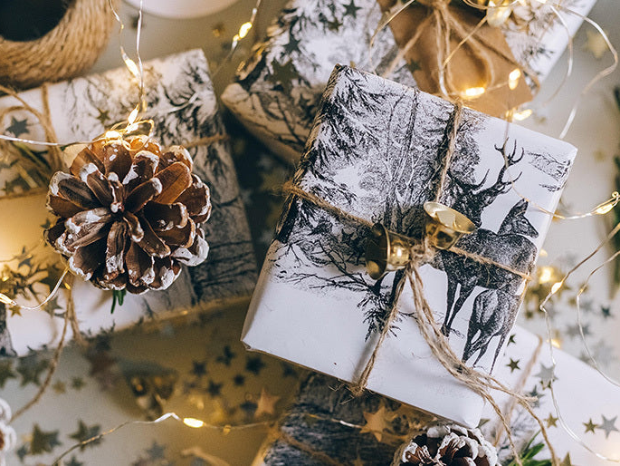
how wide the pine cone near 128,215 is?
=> The span of the pine cone near 128,215 from edge to edge is 0.056 metres.
